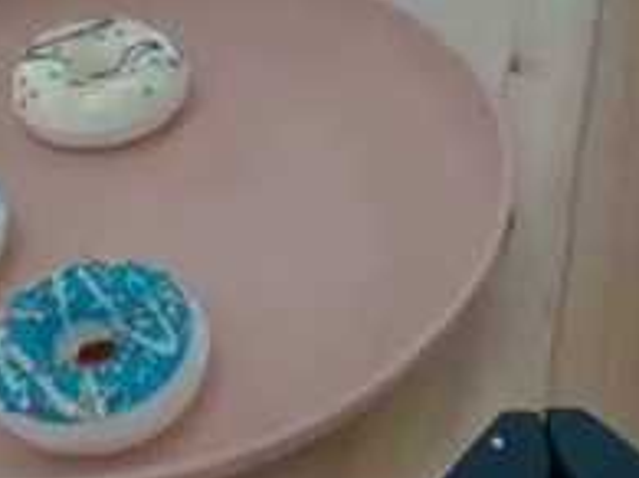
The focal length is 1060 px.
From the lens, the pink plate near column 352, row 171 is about 305 millimeters away.
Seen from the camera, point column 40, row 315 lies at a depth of 247 millimeters.
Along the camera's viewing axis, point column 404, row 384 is 255 millimeters out.
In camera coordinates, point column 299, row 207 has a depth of 294 millimeters.
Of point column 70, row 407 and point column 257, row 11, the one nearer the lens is point column 70, row 407.
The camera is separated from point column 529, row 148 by 317 millimeters.
